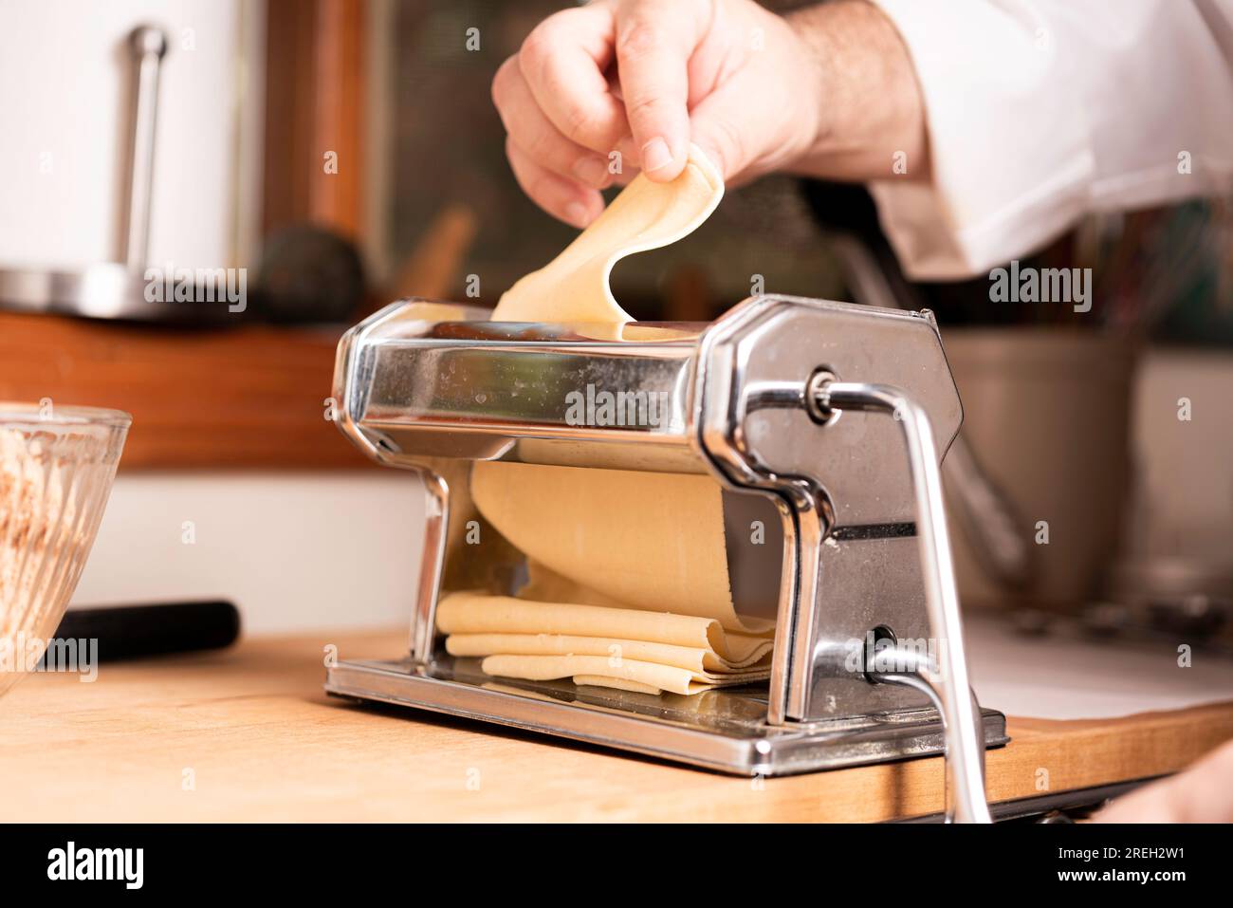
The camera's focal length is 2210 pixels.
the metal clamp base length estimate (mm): 227
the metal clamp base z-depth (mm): 728
